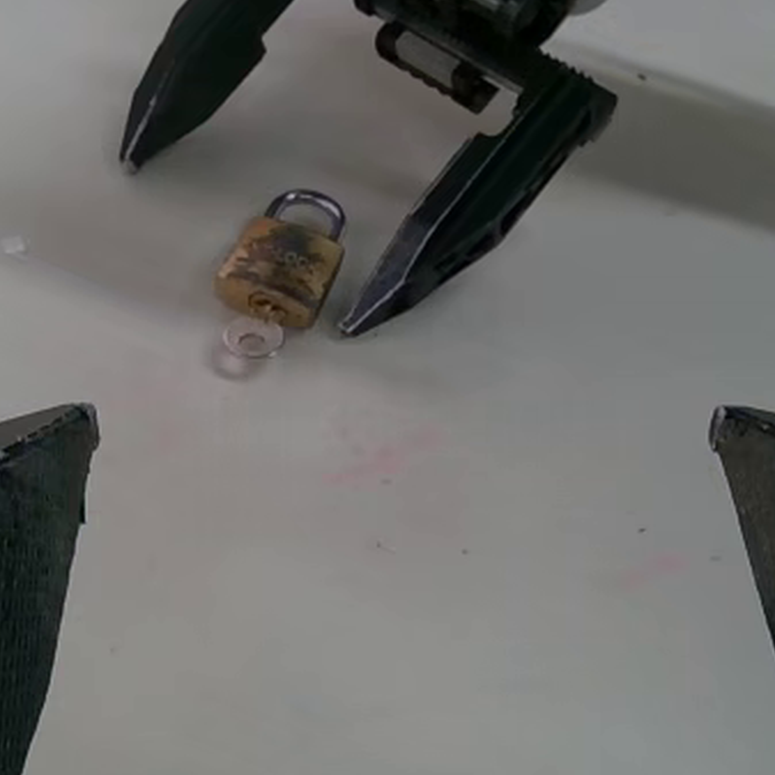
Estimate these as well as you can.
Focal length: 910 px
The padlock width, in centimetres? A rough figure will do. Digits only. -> 2
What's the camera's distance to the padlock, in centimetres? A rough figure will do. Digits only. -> 20
